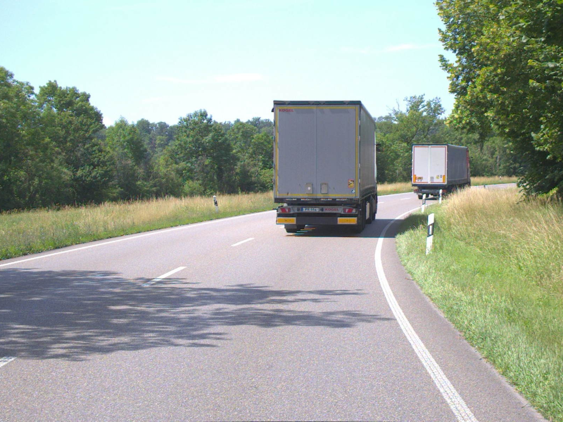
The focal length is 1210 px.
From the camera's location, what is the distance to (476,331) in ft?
40.3

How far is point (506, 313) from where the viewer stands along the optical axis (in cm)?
1326

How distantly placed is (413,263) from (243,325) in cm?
1049

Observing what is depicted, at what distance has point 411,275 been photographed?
820 inches

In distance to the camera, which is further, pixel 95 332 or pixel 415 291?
pixel 415 291

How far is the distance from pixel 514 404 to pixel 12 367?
13.9 feet

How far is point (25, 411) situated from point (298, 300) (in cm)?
827

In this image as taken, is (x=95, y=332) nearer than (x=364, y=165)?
Yes

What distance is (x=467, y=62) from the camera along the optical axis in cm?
3200

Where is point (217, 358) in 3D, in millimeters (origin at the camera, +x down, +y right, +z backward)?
(1310, -570, -10766)

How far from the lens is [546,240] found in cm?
2212

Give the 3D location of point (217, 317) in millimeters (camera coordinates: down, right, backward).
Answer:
(1224, -744, -13958)

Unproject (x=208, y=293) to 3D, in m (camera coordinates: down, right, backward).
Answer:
(1.16, -1.03, -17.05)

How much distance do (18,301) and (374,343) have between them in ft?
19.4

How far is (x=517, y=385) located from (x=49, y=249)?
65.1 feet

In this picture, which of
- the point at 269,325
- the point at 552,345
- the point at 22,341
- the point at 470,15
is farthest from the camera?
the point at 470,15

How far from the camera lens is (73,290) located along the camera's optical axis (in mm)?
17552

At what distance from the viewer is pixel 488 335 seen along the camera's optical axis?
11422mm

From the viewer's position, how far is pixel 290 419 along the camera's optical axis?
26.0 ft

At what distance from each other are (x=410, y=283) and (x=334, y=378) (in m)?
9.53

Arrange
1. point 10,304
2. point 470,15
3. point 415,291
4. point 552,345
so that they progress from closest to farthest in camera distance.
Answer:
point 552,345, point 10,304, point 415,291, point 470,15

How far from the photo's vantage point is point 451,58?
32.4 meters

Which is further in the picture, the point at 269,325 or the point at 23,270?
the point at 23,270
